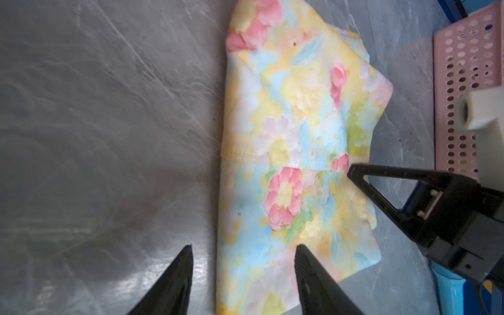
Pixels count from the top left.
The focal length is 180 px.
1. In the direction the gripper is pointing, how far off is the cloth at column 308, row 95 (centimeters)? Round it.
8 centimeters.
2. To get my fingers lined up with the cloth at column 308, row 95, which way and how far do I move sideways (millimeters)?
49 millimeters right, more or less.
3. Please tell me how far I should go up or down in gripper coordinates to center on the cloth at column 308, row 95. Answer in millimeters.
You'd move 64 millimeters up.
